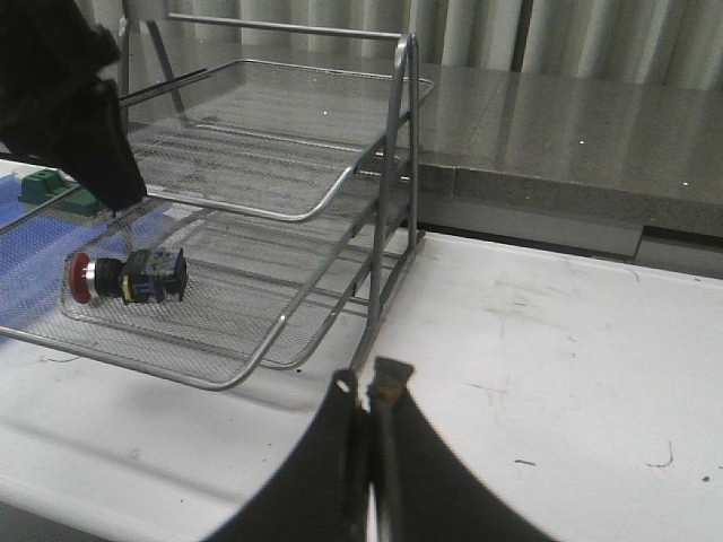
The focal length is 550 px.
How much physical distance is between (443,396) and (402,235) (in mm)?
259

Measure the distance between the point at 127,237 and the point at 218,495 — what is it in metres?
0.294

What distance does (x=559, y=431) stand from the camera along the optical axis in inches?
17.40

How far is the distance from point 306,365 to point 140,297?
159 mm

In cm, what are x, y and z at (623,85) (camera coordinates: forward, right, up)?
(109.1, 51.5, 33.6)

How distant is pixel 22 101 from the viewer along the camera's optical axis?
29.5 cm

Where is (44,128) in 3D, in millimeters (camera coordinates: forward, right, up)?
(305, -170, 71)

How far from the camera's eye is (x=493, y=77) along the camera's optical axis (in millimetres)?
1126

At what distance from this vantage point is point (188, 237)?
0.654 meters

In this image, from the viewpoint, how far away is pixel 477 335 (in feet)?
1.781

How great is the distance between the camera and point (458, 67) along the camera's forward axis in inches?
47.96

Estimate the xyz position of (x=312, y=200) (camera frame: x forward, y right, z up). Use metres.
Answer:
(0.419, -0.034, 0.043)

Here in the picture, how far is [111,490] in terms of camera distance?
0.380 meters

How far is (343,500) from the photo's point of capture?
0.069m

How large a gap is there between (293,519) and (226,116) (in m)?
0.582

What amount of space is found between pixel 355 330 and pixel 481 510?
18.85 inches

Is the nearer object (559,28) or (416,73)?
(416,73)

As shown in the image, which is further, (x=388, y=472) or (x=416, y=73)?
(x=416, y=73)

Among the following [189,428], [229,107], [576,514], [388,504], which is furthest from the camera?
[229,107]

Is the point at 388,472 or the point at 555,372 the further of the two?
the point at 555,372

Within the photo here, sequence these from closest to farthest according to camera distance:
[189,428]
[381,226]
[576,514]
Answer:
[576,514], [189,428], [381,226]

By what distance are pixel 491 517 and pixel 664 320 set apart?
59.4 cm

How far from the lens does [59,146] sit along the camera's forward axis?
313 millimetres
